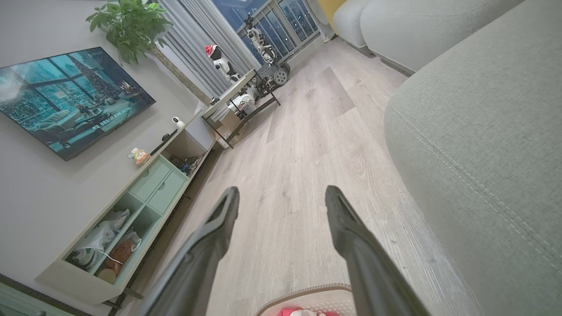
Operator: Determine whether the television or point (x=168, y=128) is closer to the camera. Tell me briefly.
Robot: It's the television.
